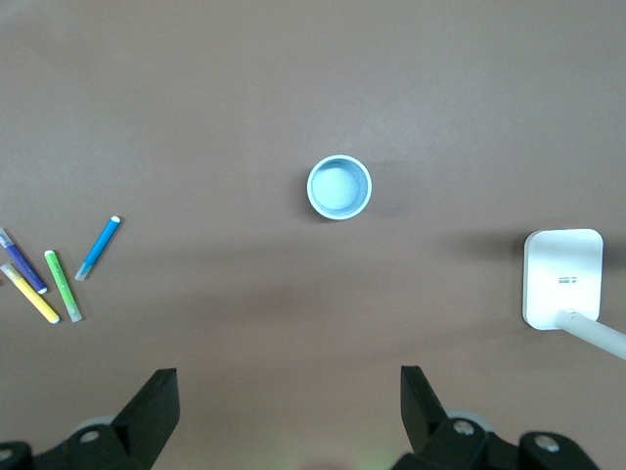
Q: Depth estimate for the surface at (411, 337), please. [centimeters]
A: 65.4 centimeters
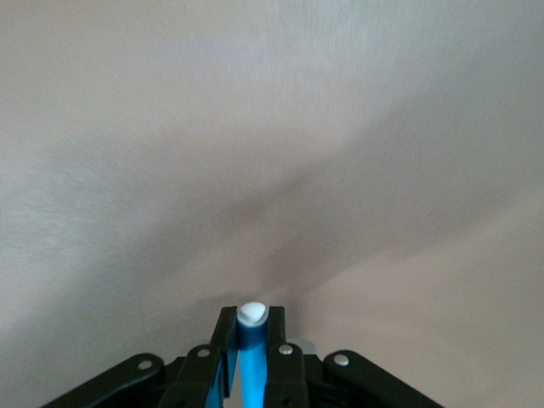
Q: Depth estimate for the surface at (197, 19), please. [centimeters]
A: 14.7 centimeters
